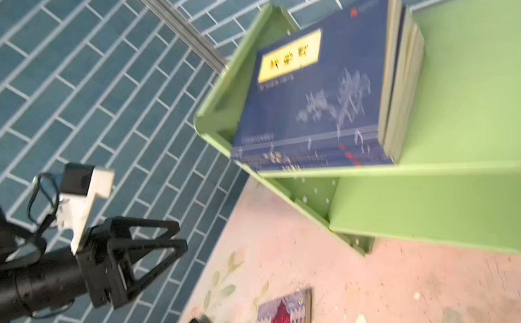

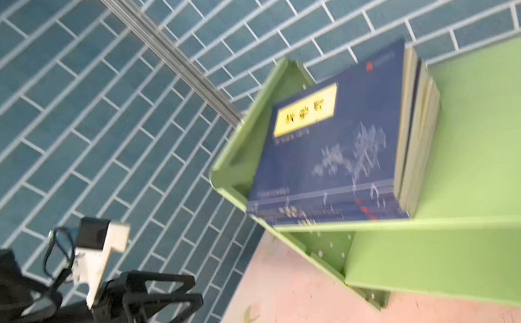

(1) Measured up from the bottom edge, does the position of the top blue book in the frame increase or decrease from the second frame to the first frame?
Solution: Increase
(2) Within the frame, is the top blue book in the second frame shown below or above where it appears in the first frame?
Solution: Below
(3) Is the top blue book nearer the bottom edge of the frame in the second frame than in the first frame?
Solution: Yes
